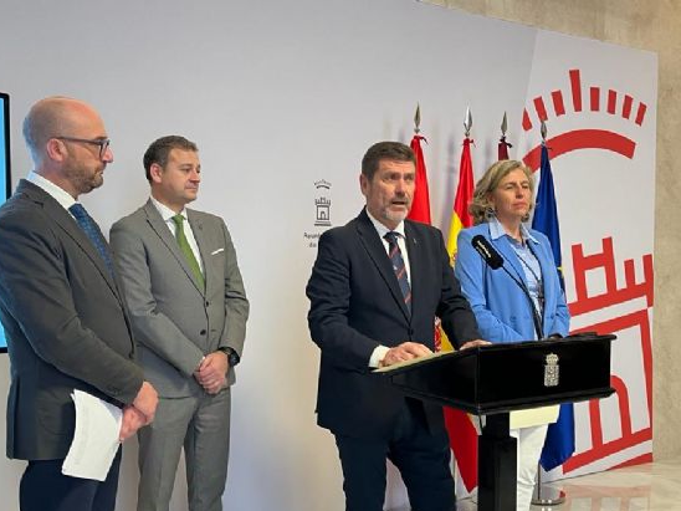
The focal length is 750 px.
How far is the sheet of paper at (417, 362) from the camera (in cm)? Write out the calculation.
Edge pixels: (373, 372), (453, 352)
Actual size ≈ 20.6 cm
Size in the image = √((453 − 373)² + (372 − 352)²) = 82 px
Depth = focal length × actual size / size in the image = 750 × 20.6 / 82 = 188.4 cm
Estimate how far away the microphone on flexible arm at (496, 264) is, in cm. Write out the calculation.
Edge pixels: (473, 236), (543, 335)
Actual size ≈ 36.4 cm
Size in the image = √((543 − 473)² + (335 − 236)²) = 121 px
Depth = focal length × actual size / size in the image = 750 × 36.4 / 121 = 225.6 cm
